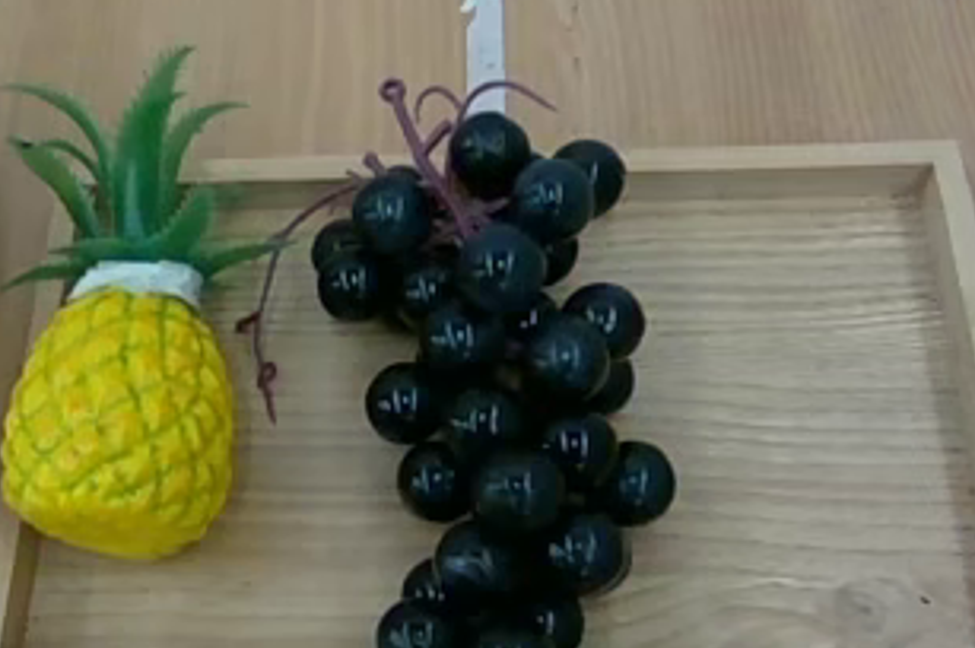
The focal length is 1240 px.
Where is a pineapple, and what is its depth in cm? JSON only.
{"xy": [115, 455], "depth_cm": 28.7}
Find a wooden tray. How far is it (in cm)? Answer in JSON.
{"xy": [843, 582], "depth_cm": 30.5}
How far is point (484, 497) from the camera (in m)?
0.278
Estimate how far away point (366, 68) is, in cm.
41.1
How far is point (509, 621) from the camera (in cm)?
28.5
